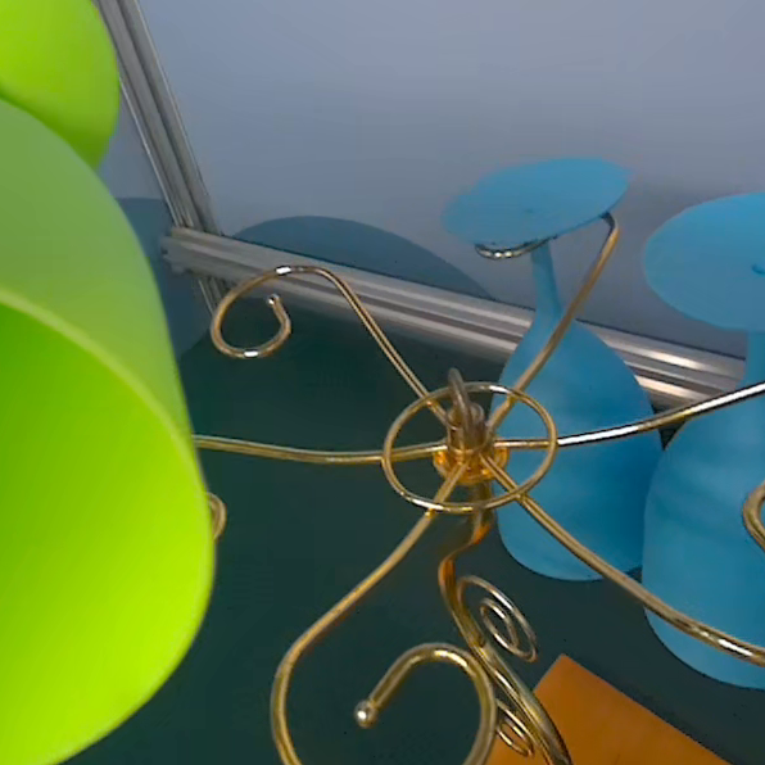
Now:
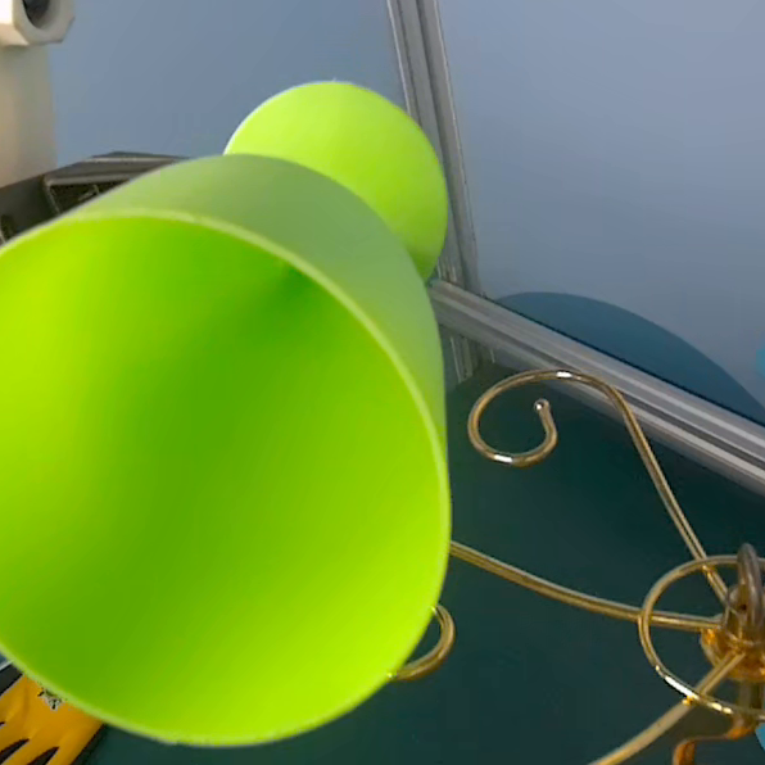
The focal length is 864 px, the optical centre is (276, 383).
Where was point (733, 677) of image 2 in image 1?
[462, 483]
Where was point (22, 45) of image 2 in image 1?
moved
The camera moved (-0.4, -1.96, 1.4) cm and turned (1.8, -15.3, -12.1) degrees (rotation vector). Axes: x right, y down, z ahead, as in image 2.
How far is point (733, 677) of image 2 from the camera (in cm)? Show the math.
Match in image 1: (462, 483)
Lens distortion: small, but non-square pixels can throw off triangulation
Depth ≈ 25.0 cm
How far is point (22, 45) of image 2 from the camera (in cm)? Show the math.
Match in image 1: it moved, so can't triangulate
Depth ≈ 29.4 cm
